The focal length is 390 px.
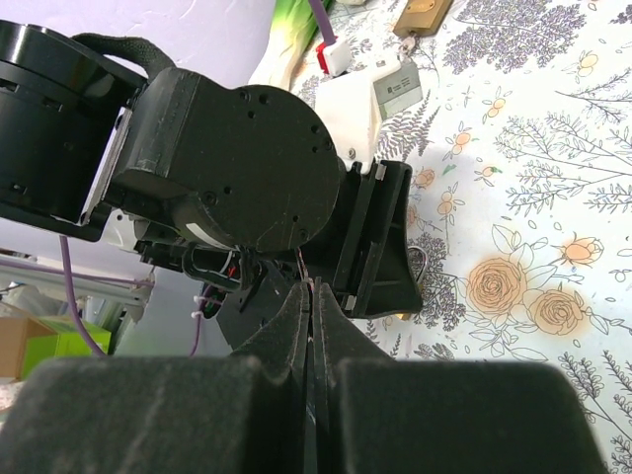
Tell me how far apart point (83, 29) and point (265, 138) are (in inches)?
26.90

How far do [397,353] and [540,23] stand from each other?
279mm

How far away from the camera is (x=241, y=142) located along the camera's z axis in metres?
0.12

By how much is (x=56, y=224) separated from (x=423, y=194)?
267 millimetres

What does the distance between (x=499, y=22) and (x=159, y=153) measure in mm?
338

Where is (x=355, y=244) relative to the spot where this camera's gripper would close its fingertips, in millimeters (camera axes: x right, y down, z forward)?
(24, -17, 78)

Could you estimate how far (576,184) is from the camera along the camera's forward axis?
241 millimetres

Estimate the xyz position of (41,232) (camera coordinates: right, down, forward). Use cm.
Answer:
(-51.5, -1.7, 72.0)

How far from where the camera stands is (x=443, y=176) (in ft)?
1.06

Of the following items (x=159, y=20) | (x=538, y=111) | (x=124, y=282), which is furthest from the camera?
(x=124, y=282)

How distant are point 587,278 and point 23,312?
1.10 meters

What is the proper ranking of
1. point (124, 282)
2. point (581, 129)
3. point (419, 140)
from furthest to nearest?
point (124, 282)
point (419, 140)
point (581, 129)

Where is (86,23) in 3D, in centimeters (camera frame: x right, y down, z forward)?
(-37.0, -35.1, 61.7)

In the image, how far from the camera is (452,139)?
1.073 ft

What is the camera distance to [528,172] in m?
0.27

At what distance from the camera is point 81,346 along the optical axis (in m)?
0.84

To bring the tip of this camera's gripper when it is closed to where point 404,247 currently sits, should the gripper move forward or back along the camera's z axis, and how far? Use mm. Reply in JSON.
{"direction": "forward", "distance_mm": 110}

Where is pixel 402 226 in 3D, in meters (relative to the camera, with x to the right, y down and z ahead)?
(0.055, -0.009, 0.248)

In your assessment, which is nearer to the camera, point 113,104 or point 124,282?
point 113,104

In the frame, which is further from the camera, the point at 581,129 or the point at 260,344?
the point at 581,129

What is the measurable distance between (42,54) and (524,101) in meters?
0.30

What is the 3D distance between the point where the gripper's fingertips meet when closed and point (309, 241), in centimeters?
7.7

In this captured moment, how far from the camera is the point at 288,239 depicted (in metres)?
0.13

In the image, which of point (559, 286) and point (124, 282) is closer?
point (559, 286)

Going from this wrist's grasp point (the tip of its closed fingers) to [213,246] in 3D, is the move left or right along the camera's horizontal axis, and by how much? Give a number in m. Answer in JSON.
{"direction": "left", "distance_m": 0.038}

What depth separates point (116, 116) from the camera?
17.0cm

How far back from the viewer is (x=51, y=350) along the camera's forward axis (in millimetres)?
787
